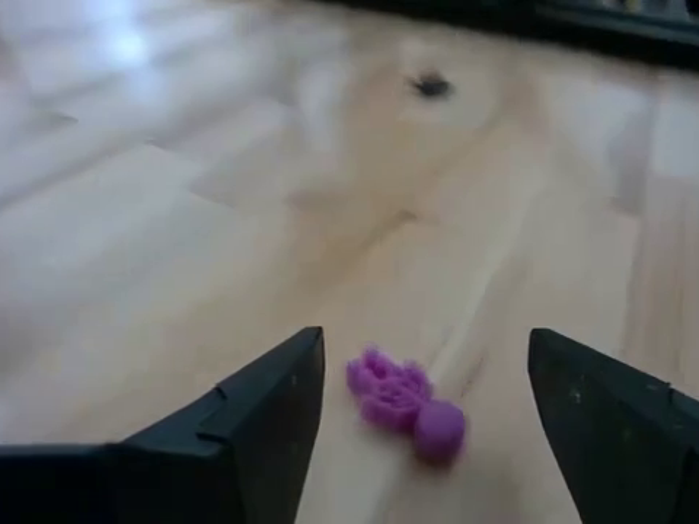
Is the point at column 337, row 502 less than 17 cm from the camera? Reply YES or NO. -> YES.
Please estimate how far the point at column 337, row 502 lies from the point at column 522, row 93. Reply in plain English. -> In the real scene, the point at column 337, row 502 and the point at column 522, row 93 are separated by 26.5 cm, point to point.
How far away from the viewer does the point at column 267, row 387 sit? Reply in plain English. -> The picture puts the point at column 267, row 387 at a depth of 7.5 cm.
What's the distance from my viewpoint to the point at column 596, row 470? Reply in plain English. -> The depth of the point at column 596, row 470 is 7.5 cm.
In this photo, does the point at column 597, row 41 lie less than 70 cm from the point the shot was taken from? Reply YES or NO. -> YES.
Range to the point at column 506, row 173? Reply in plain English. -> Measured from the camera, the point at column 506, row 173 is 21.5 cm away.
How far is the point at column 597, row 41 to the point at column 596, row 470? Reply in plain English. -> The segment joining the point at column 597, row 41 and the point at column 596, row 470 has a length of 36.4 cm.
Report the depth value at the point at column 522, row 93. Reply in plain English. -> From the lens, the point at column 522, row 93 is about 28.7 cm away.
